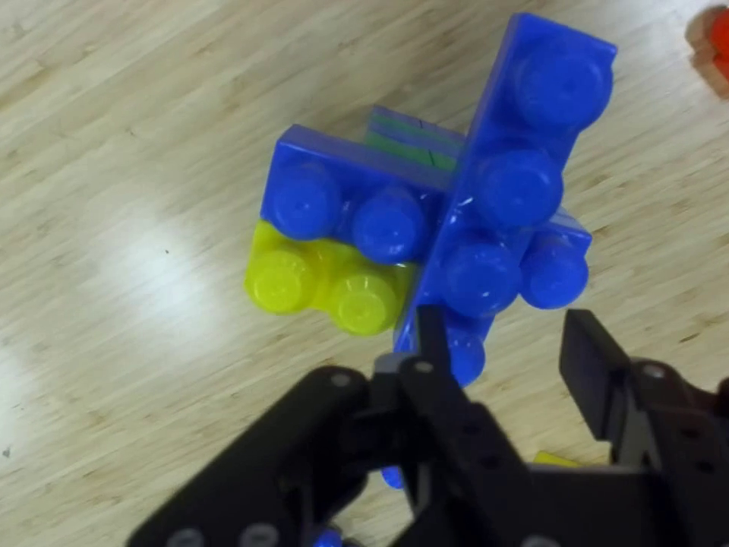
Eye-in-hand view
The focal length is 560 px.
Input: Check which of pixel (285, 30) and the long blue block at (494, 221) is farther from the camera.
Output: pixel (285, 30)
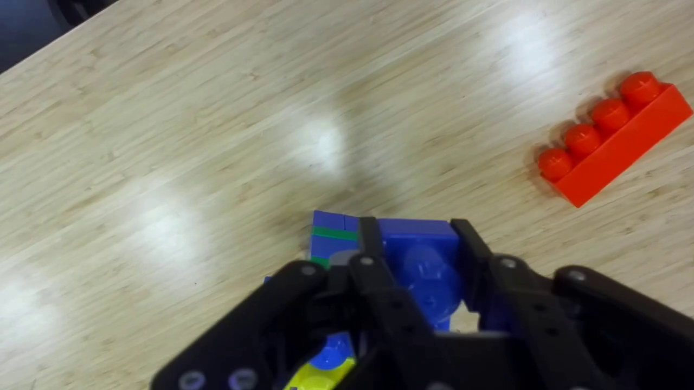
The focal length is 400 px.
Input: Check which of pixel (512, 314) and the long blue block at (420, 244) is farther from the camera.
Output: the long blue block at (420, 244)
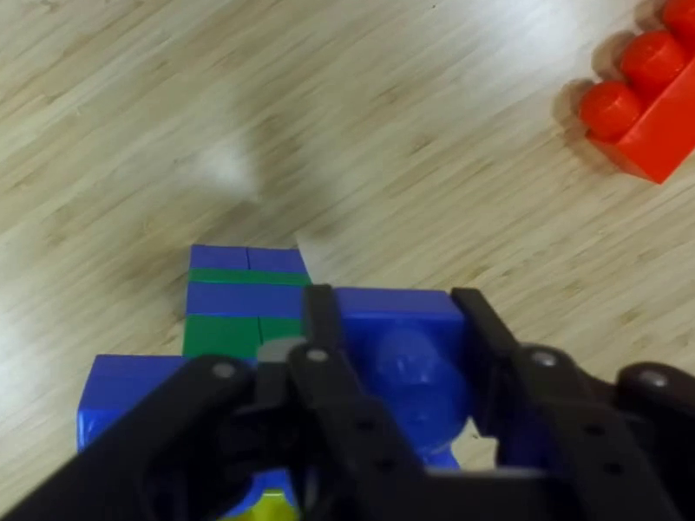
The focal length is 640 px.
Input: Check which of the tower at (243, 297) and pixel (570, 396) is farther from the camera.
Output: the tower at (243, 297)
